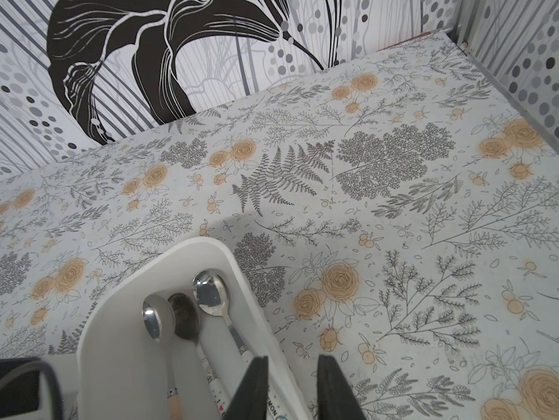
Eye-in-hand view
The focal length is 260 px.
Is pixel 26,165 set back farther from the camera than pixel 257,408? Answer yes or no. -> yes
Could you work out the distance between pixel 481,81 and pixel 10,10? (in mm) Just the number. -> 621
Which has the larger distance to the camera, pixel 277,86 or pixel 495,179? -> pixel 277,86
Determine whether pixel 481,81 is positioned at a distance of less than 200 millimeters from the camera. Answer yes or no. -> no
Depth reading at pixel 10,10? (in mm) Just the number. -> 358
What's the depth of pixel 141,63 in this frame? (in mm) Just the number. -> 423
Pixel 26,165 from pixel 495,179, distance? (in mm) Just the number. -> 750
